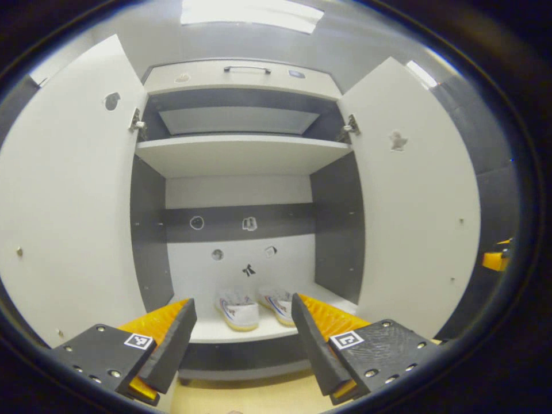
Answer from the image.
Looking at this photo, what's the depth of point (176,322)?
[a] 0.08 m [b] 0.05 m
[a]
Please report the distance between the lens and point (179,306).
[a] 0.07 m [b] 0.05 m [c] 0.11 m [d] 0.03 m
[c]
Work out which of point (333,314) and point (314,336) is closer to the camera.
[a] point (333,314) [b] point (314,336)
[b]
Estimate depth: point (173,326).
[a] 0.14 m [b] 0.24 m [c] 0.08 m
[c]
